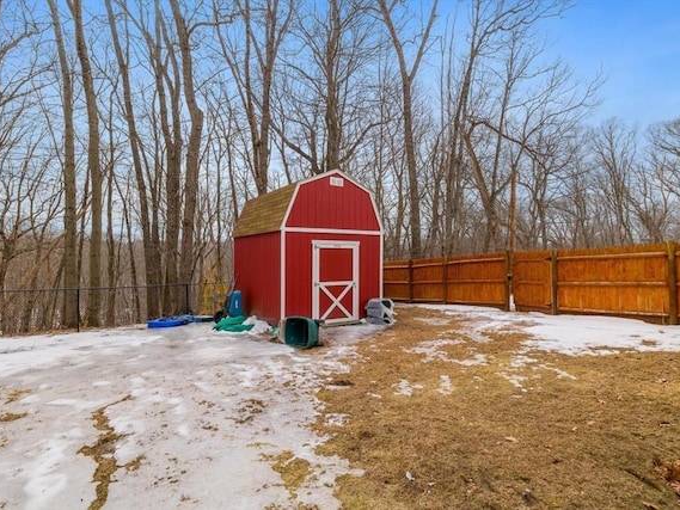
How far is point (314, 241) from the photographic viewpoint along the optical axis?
8824mm

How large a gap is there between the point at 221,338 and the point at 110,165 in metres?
12.4

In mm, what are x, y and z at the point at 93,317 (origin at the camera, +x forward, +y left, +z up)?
(10652, 6580, -1660)

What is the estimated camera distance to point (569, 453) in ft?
9.51

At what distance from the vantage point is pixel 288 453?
299 cm

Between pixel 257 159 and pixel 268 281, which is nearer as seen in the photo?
pixel 268 281

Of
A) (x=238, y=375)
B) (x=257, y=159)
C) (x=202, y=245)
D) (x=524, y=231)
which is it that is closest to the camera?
(x=238, y=375)

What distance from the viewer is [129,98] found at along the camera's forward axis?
47.6 feet

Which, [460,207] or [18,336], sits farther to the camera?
[460,207]

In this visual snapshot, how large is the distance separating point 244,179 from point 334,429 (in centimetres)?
1925

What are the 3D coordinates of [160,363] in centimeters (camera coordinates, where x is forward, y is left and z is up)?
(568, 255, -155)

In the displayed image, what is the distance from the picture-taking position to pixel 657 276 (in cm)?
797

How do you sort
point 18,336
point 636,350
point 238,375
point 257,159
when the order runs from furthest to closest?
point 257,159, point 18,336, point 636,350, point 238,375

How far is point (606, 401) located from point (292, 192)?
662 centimetres

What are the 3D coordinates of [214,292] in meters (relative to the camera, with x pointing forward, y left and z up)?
(11.75, 3.69, -1.09)

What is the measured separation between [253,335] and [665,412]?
639 cm

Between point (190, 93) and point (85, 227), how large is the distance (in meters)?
10.8

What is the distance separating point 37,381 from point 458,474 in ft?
16.3

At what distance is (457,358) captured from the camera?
5861 millimetres

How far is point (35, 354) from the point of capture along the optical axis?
6.33 m

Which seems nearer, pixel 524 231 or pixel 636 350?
pixel 636 350

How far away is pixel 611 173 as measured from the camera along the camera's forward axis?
30080 mm

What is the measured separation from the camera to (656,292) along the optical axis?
7979 mm
